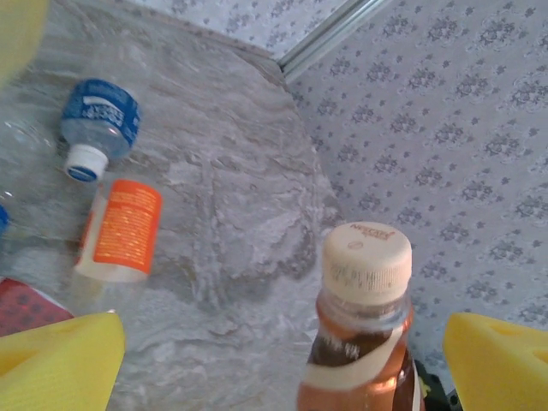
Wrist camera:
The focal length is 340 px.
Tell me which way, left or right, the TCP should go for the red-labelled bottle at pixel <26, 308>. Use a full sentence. To center on the red-labelled bottle at pixel <26, 308>, the arm must translate left.
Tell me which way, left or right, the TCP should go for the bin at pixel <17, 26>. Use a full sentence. To center on the bin at pixel <17, 26>, the arm must translate left.
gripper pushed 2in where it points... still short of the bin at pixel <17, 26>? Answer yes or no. Yes.
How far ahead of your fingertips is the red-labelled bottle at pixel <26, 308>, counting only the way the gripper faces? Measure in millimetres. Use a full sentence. The gripper's remaining advance to be level with the red-labelled bottle at pixel <26, 308> is 85mm.
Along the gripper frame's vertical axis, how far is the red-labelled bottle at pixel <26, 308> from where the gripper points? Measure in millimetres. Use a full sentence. The up/down offset of the red-labelled bottle at pixel <26, 308> from the tool axis, in the gripper frame, is 72mm down.
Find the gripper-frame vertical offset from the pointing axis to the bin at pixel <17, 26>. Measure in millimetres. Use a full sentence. The up/down offset of the bin at pixel <17, 26> from the tool axis, in the tool frame, is 79mm up.
